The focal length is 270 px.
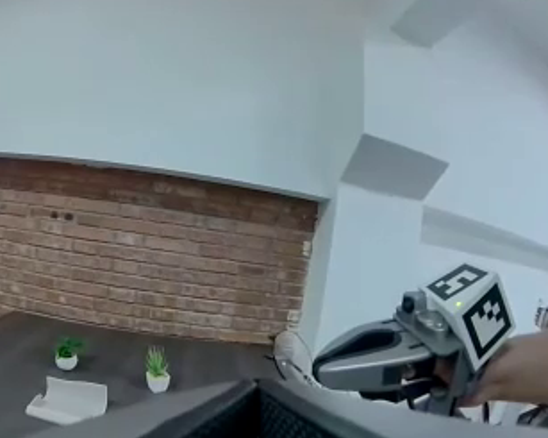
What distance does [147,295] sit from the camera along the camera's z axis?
39.97 inches

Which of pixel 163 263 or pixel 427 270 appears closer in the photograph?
pixel 163 263

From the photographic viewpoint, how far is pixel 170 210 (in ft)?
3.490

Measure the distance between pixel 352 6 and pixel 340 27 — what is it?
19.3 centimetres

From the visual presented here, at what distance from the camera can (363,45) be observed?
945 mm

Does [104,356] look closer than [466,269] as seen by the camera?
No

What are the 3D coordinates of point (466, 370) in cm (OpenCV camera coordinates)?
(18.1, 13.4, 20.0)

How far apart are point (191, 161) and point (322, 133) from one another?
530 millimetres

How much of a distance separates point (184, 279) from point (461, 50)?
1.785 m

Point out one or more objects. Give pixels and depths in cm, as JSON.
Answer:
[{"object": "case", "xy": [68, 403], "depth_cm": 43.9}]

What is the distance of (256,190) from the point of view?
3.780ft

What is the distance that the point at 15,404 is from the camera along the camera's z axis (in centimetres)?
36.3

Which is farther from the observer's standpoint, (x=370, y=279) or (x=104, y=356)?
(x=370, y=279)

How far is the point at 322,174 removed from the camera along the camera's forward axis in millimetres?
1073

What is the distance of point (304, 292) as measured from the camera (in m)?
1.172

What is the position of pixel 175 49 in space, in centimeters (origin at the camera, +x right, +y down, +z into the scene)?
(-38.3, -70.1, 97.3)

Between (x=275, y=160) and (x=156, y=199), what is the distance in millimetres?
512

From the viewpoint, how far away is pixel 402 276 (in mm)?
1071
